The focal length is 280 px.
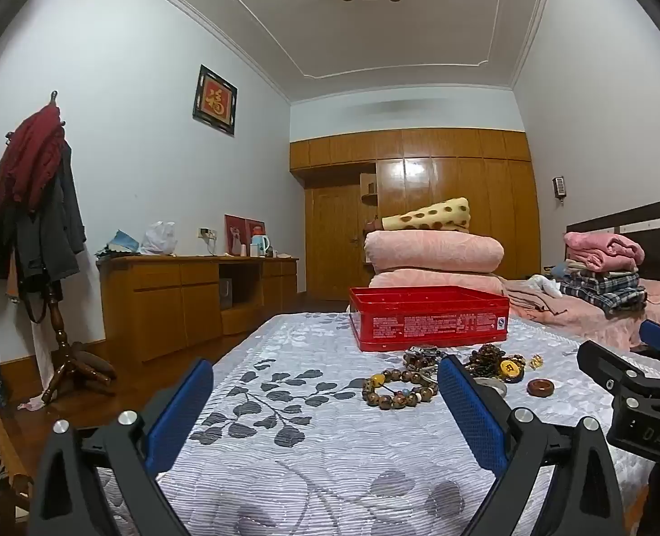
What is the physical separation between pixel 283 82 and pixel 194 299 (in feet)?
11.311

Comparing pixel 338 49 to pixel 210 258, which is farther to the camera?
pixel 338 49

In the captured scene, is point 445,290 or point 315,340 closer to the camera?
point 315,340

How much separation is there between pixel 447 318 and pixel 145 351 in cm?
160.2

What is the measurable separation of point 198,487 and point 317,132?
14.375ft

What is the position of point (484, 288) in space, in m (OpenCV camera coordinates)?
(0.681, 0.084, 1.084)

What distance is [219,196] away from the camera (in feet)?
8.406

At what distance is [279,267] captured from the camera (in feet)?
9.231

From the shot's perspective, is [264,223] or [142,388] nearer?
[142,388]

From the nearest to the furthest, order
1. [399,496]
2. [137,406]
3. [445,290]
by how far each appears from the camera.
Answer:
1. [399,496]
2. [445,290]
3. [137,406]

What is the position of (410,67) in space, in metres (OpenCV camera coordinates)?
(1.121, -2.805, 3.002)

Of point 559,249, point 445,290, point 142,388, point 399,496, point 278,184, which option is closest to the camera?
point 399,496

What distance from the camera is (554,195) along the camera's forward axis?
243.7cm

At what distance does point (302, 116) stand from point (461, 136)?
95.66 inches

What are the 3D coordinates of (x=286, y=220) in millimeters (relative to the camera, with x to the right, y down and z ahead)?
(-624, -687, 3909)

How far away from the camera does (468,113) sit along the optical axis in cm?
320.3

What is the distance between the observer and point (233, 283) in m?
2.367

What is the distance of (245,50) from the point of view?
2574 mm

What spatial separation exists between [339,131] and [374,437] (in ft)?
13.836

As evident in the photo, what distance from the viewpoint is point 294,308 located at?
316.1 centimetres

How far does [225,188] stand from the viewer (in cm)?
265.4

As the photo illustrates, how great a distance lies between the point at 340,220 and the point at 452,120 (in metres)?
2.315

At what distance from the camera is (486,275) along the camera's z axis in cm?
112.2
